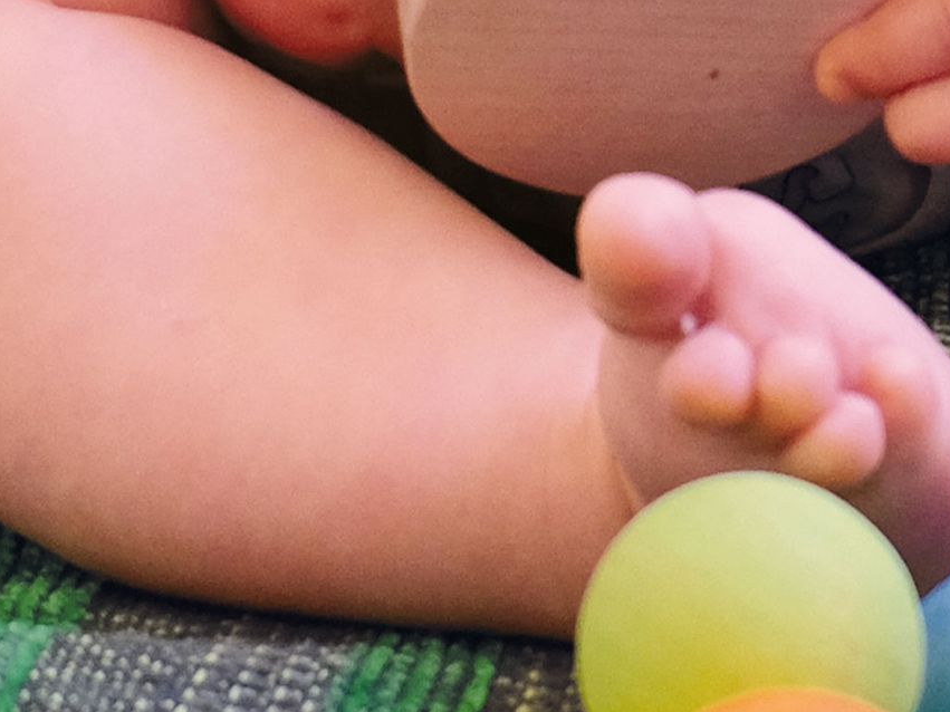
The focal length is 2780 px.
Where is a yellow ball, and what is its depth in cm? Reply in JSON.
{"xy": [744, 608], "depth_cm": 30.5}
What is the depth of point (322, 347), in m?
0.401
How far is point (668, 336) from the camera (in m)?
0.343
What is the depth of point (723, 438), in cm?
34.5
